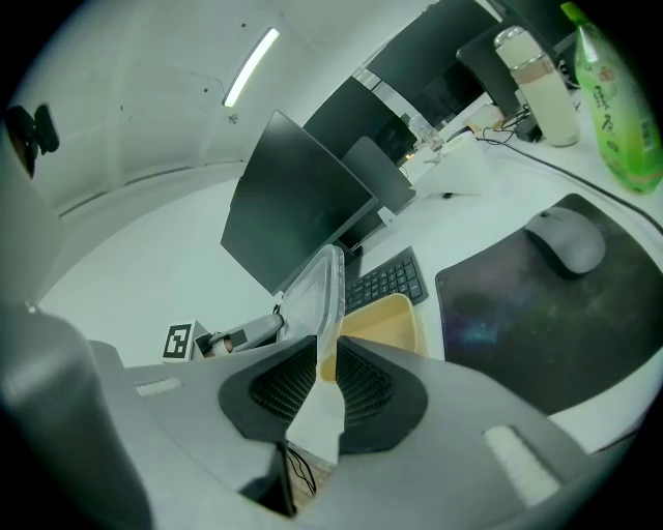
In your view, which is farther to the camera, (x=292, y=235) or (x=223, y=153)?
(x=223, y=153)

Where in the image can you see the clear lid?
(311, 299)

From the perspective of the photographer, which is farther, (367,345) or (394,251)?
(394,251)

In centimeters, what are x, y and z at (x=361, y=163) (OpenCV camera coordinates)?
(8.4, -28.1, 39.5)

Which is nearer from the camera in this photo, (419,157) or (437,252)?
(437,252)

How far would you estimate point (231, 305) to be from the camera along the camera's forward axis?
1338 mm

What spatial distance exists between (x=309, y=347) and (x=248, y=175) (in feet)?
1.464

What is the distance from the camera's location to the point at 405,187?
40.9 cm

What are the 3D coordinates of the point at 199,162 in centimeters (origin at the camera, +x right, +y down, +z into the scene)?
(-228.0, -174.3, 194.8)

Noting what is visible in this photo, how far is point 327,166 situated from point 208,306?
1.569 meters

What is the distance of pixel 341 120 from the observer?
44.0 cm

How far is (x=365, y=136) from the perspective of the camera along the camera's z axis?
1.524ft

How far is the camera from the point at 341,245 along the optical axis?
48.7cm

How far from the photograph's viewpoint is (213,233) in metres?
1.593

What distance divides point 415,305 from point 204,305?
165.1 centimetres

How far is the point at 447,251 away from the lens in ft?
0.745

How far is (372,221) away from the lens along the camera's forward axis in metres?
0.503

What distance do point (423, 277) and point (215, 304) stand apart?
164.4 cm
